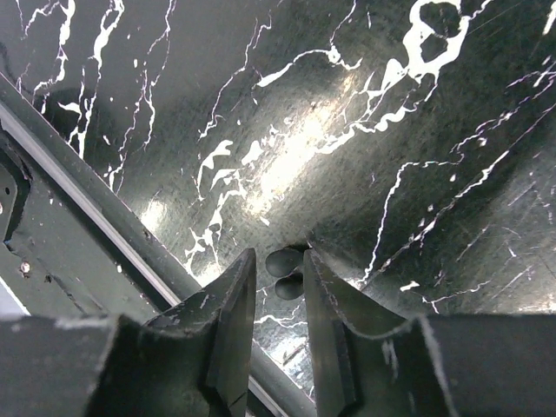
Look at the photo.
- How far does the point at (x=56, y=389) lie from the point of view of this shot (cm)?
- Its depth is about 3.0 centimetres.
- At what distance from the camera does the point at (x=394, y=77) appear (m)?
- Looks like 0.141 metres.
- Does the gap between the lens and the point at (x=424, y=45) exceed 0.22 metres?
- nope
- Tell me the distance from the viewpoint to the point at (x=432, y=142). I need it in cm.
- Roughly 14.0 centimetres from the viewpoint.
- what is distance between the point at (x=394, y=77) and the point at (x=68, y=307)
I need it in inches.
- Roughly 11.3 inches in a straight line.
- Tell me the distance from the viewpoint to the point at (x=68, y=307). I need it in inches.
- Roughly 10.7 inches from the viewpoint.
